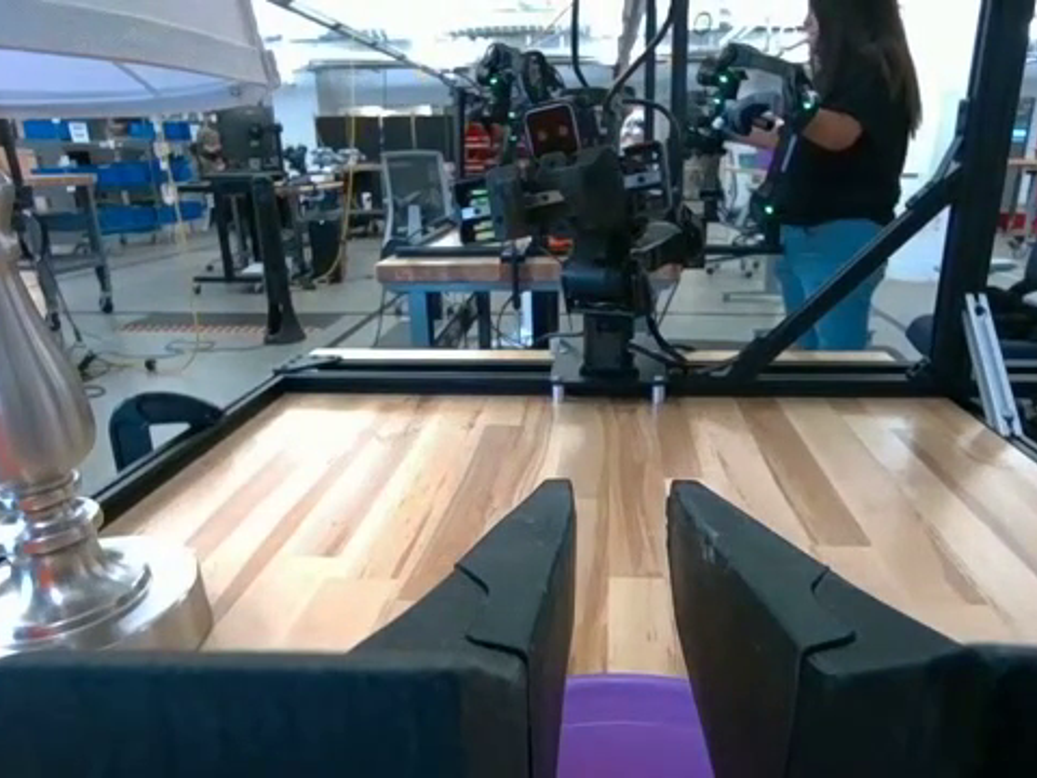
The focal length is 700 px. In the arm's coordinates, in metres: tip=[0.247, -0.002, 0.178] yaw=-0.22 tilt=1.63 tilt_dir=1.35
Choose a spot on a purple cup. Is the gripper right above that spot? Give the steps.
Purple cup: at (629, 735)
Where the gripper would land: below the picture
Error right in the picture ≈ 0.005 m
Error up in the picture ≈ 0.052 m
Picture right, in the arm's axes = (cos(yaw), sin(yaw)) = (cos(-0.22), sin(-0.22)) = (0.976, -0.218)
Picture up, in the arm's axes = (-sin(yaw), cos(yaw)) = (0.218, 0.976)
Move = error right * picture right + error up * picture up = 0.005 * (0.976, -0.218) + 0.052 * (0.218, 0.976) = (0.016, 0.050) m
New position = tip + move = (0.247, -0.002) + (0.016, 0.050) = (0.263, 0.048) m
Length of the move = sqrt(0.016^2 + 0.050^2) = 0.052 m
Lined up (within 0.02 m)? 0.052 >= 0.02, so no
